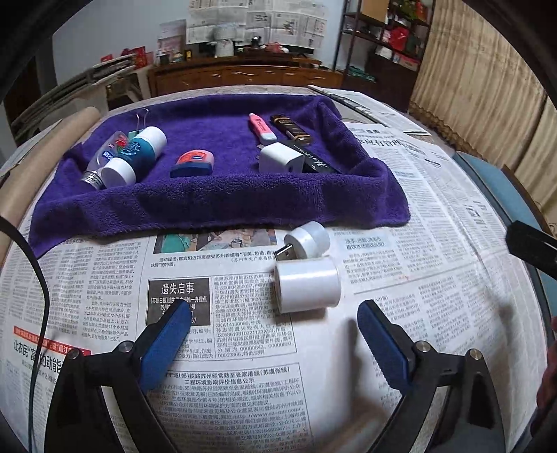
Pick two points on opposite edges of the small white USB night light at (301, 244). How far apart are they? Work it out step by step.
Physical size ≈ 3.4 cm
Endpoints: (275, 257), (327, 233)
Size in the image = √((327 - 275)² + (257 - 233)²) = 57 px
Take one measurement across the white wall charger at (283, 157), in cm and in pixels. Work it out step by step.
Physical size ≈ 3.7 cm
Endpoints: (259, 157), (305, 157)
Size in the image = 305 - 259 = 46 px
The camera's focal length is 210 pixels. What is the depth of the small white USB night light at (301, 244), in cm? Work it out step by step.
Depth = focal length · physical size / size in the image = 210 · 3.4 / 57 = 12.5 cm
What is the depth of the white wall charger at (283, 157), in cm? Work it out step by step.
Depth = focal length · physical size / size in the image = 210 · 3.7 / 46 = 16.9 cm
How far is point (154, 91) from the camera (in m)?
1.353
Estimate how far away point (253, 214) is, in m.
0.142
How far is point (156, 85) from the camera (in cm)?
131.7
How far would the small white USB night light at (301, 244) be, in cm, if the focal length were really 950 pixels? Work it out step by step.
Depth = focal length · physical size / size in the image = 950 · 3.4 / 57 = 56.7 cm
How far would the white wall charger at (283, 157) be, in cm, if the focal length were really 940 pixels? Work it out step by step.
Depth = focal length · physical size / size in the image = 940 · 3.7 / 46 = 75.6 cm
